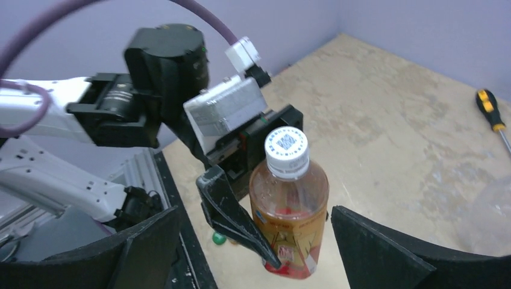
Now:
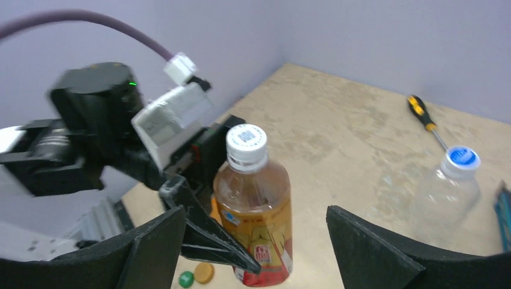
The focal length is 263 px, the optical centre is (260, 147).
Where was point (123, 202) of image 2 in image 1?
[163, 154]
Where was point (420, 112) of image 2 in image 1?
[490, 109]
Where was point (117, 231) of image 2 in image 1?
[157, 181]
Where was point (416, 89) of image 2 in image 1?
[490, 82]
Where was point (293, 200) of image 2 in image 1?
[332, 180]
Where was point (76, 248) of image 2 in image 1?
[125, 192]
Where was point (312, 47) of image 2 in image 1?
[375, 20]
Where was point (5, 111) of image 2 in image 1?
[67, 53]
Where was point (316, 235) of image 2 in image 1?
hidden
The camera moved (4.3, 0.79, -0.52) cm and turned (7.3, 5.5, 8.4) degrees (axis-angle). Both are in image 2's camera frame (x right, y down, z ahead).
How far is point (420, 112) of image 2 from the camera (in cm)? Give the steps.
In image 1: (490, 109)
Lens distortion: small
Corrected for the turn = (490, 109) rotated by (-7.3, -5.5, -8.4) degrees = (441, 116)
Parallax in x = 441 − 420 = 21 px
Pixels from centre = 441 − 260 = 181 px
Depth = (focal length × move right − pixels from centre × move ahead) / parallax = (263 × 4.3 − 181 × (-0.52)) / 21 = (1130.9 − (-94.12)) / 21 = 1225.02 / 21 = 58.3 cm
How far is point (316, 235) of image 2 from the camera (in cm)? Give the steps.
In image 1: hidden, so can't triangulate
Depth by eye ≈ 49.5 cm
